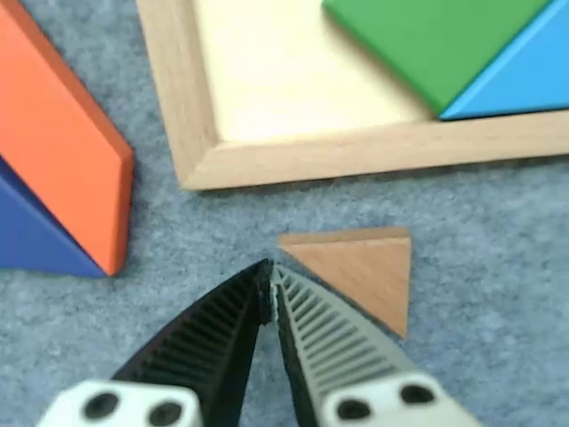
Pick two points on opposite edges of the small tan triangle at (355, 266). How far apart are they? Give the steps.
Physical size ~ 2.2 cm
Edges: (338, 291), (385, 227)
Size in pixels = sqrt((385 - 338)**2 + (291 - 227)**2) = 79 px
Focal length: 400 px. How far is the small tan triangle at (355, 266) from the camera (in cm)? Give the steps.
Depth = focal length * physical size / size in pixels = 400 * 2.2 / 79 = 11.1 cm
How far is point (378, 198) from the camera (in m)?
0.108
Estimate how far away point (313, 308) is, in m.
0.105
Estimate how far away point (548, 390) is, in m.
0.131
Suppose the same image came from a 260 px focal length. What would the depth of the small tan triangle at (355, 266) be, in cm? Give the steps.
Depth = focal length * physical size / size in pixels = 260 * 2.2 / 79 = 7.2 cm
